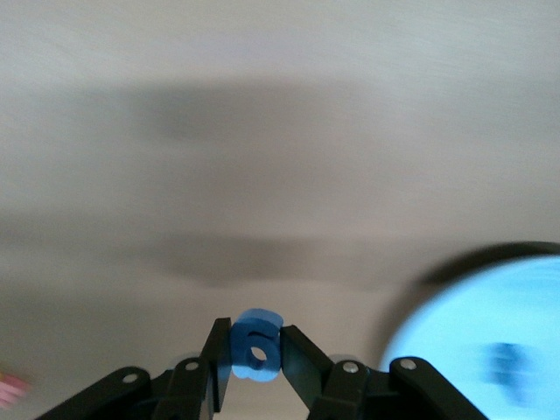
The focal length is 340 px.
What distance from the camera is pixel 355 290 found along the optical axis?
0.237 m

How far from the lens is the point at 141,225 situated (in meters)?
0.233

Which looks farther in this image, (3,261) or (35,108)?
(3,261)

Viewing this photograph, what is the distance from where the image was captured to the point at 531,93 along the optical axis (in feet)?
0.601

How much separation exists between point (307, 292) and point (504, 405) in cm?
17.7

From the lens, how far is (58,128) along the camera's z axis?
0.698ft

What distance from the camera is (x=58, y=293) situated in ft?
0.857

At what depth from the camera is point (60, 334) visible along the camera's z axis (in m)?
0.277

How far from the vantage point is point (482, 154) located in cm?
19.7

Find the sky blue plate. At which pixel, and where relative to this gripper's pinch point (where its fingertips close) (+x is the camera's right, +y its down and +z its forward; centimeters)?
(490, 332), offset (15.7, 2.5, 7.1)

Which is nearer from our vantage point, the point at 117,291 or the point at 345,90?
the point at 345,90

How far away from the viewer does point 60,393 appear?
304mm

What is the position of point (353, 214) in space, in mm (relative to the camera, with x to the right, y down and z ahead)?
(46, 2, 217)

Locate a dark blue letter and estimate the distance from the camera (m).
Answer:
(507,360), 0.242 m

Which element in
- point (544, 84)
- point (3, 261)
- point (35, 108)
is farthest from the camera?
point (3, 261)

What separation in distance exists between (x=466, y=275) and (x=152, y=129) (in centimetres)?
22.4

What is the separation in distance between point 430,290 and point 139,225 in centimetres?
20.5

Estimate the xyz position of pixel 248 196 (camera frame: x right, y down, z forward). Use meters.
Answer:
(-0.022, -0.010, 0.219)

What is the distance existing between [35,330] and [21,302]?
0.028 meters
